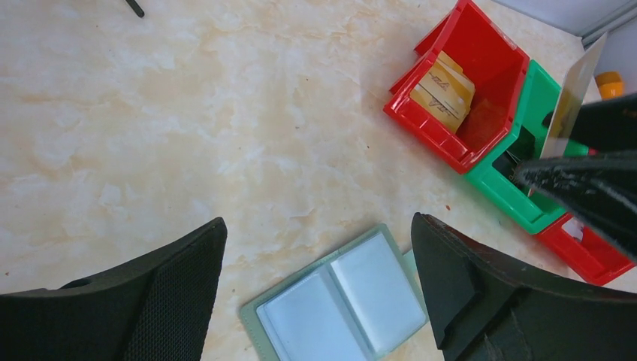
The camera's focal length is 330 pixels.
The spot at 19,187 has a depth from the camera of 224 millimetres.
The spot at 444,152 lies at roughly 360 millimetres from the camera.
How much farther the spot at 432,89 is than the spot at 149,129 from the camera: 141 millimetres.
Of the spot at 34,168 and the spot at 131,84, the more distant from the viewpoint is the spot at 131,84.
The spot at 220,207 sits 276 millimetres from the camera.
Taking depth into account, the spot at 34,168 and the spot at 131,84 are 96 millimetres apart.
